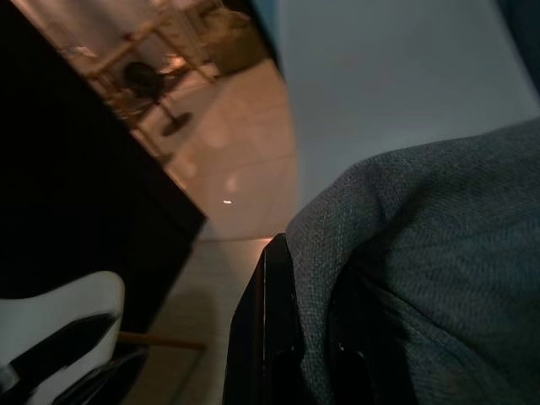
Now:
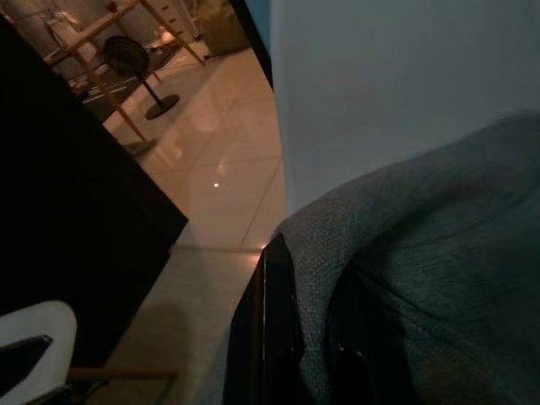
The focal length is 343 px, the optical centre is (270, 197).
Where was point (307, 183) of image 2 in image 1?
[311, 152]
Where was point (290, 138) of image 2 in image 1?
[296, 117]
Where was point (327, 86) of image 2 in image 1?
[322, 72]
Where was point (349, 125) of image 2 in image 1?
[341, 101]
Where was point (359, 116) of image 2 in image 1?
[348, 94]
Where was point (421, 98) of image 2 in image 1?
[393, 75]
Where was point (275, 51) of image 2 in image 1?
[282, 49]
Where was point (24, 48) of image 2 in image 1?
[71, 70]
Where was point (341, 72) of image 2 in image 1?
[332, 61]
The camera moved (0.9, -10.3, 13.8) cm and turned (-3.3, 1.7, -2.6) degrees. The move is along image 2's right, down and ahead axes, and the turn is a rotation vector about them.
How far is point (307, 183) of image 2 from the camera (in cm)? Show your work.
Match in image 1: (311, 152)
Lens distortion: small
Corrected for the turn = (311, 152) rotated by (3.3, -1.7, 2.6) degrees = (303, 134)
Parallax in y = 134 - 183 = -49 px
Pixels from centre = 134 - 197 = -63 px
Depth = (focal length × move down - pixels from centre × move ahead) / parallax = (343 × (-10.3) - (-63) × 13.8) / (-49) = (-3532.9 - (-869.4)) / (-49) = -2663.5 / (-49) = 54.4 cm
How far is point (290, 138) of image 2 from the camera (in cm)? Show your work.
Match in image 1: (296, 117)
Lens distortion: small
Corrected for the turn = (296, 117) rotated by (3.3, -1.7, 2.6) degrees = (290, 97)
Parallax in y = 97 - 138 = -41 px
Pixels from centre = 97 - 197 = -100 px
Depth = (focal length × move down - pixels from centre × move ahead) / parallax = (343 × (-10.3) - (-100) × 13.8) / (-41) = (-3532.9 - (-1380)) / (-41) = -2152.9 / (-41) = 52.5 cm
